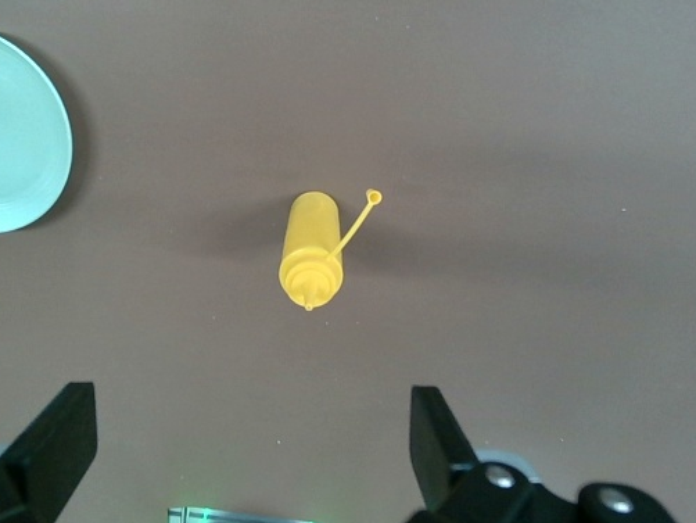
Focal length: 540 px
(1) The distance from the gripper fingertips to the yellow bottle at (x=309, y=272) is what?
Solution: 22.0 cm.
